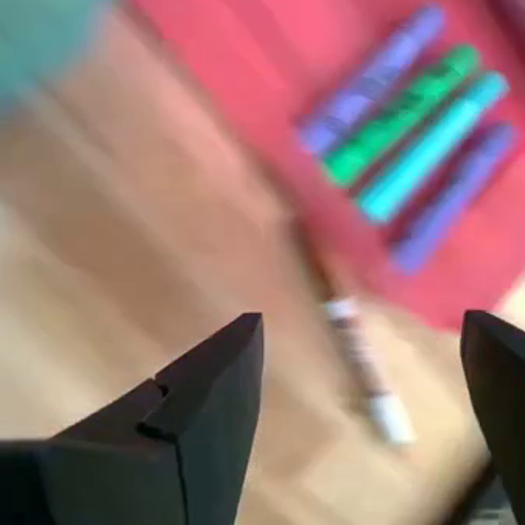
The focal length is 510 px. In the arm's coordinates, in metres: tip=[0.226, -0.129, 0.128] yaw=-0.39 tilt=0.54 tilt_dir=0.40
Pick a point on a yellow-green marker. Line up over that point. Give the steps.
Yellow-green marker: at (430, 88)
Going straight down, the gripper lands at: (225, 286)
Error right in the image ≈ 0.105 m
Error up in the image ≈ 0.105 m
Image right, in the arm's axes = (cos(yaw), sin(yaw)) = (cos(-0.39), sin(-0.39)) = (0.925, -0.380)
Image up, in the arm's axes = (-sin(yaw), cos(yaw)) = (0.380, 0.925)
Move = error right · image right + error up · image up = 0.105 · (0.925, -0.380) + 0.105 · (0.380, 0.925) = (0.137, 0.057) m
New position = tip + move = (0.226, -0.129) + (0.137, 0.057) = (0.363, -0.072) m
Length of the move = √(0.137² + 0.057²) = 0.148 m
Lined up before moving (within 0.02 m)? 0.148 ≥ 0.02, so no
